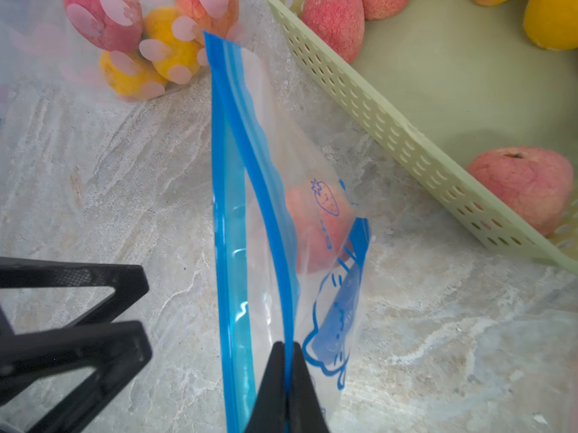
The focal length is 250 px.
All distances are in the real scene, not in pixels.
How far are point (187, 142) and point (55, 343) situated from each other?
0.265m

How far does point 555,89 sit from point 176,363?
0.439 m

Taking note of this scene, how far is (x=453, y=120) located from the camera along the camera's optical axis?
229 millimetres

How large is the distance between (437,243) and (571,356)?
0.118 meters

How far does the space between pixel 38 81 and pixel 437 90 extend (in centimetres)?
56.8

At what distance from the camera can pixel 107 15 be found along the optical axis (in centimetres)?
21.0

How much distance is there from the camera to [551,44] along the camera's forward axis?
7.70 inches

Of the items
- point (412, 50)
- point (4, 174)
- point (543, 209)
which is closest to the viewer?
point (543, 209)

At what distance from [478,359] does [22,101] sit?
678mm

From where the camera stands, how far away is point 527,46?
22.1cm

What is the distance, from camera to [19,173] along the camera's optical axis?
373 mm

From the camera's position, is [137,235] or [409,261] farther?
[137,235]

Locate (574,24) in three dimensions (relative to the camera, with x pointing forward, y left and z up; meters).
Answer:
(0.179, -0.208, 0.130)

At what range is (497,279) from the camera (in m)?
0.207

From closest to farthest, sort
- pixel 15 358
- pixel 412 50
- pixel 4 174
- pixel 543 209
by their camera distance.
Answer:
pixel 15 358
pixel 543 209
pixel 412 50
pixel 4 174

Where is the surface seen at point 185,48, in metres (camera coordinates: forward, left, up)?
(0.255, 0.107, 0.163)

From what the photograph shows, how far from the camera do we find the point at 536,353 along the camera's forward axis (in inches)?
7.66

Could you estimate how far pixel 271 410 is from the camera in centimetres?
6.3

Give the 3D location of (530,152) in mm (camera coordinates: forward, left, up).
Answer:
(172, -170, 42)

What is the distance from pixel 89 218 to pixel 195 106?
19.8 cm

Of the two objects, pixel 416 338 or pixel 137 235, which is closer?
pixel 416 338

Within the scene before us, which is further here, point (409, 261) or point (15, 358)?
point (409, 261)

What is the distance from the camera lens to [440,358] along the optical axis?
0.210m
